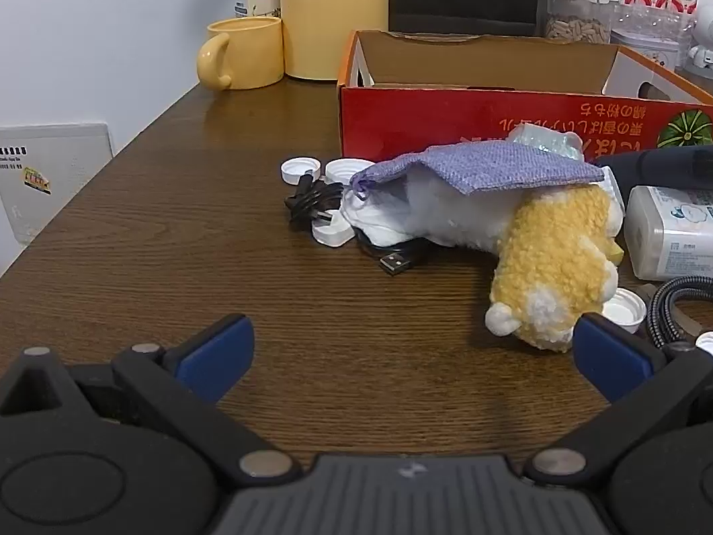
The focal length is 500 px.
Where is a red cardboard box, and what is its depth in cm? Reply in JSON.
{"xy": [408, 91], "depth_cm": 34.8}
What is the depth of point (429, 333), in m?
0.24
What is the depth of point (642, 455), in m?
0.06
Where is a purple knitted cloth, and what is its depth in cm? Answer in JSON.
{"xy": [497, 165], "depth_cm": 24.0}
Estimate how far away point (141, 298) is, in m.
0.25
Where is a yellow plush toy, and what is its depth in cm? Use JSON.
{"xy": [560, 255], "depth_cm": 21.3}
